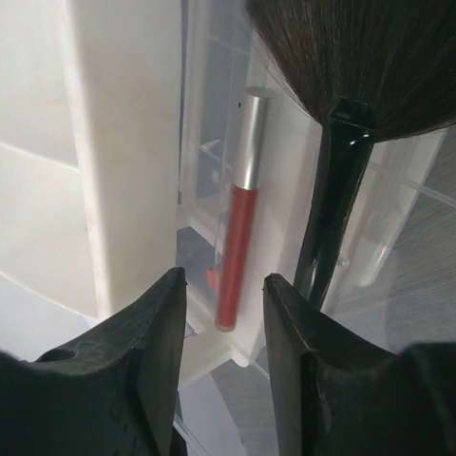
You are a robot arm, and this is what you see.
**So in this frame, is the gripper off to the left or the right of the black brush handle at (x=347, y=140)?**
Left

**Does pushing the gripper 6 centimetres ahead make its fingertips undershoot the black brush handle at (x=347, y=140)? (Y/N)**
N

